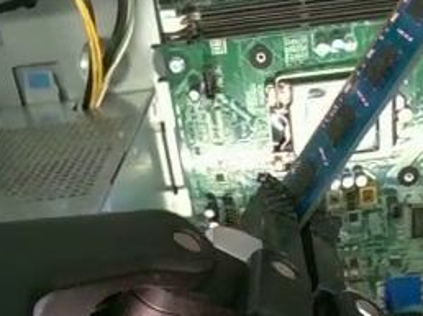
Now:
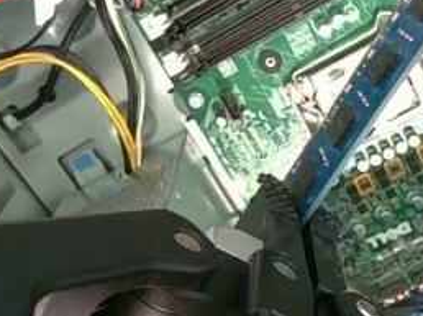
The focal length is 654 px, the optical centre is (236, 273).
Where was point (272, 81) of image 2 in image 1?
[256, 75]
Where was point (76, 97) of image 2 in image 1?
[57, 14]
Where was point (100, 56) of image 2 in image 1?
out of view
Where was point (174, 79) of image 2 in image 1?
[164, 36]
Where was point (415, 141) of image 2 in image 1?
[362, 181]
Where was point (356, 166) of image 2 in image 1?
hidden
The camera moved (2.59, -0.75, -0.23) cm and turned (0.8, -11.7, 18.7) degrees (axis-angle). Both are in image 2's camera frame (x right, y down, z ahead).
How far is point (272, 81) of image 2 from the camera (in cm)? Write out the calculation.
Match in image 1: (256, 75)
Lens distortion: small
Without the rotation = (256, 75) rotated by (-0.8, 11.7, -18.7) degrees = (325, 64)
Disparity in x = 325 - 272 = 53 px
Pixels from centre = 325 - 236 = 89 px
Depth = (focal length × move right - pixels from centre × move ahead) / disparity = (654 × 2.59 - 89 × (-0.23)) / 53 = (1693.86 - (-20.47)) / 53 = 1714.33 / 53 = 32.3 cm
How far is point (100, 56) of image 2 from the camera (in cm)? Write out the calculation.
Match in image 1: out of view, so can't triangulate
Depth ≈ 33.5 cm
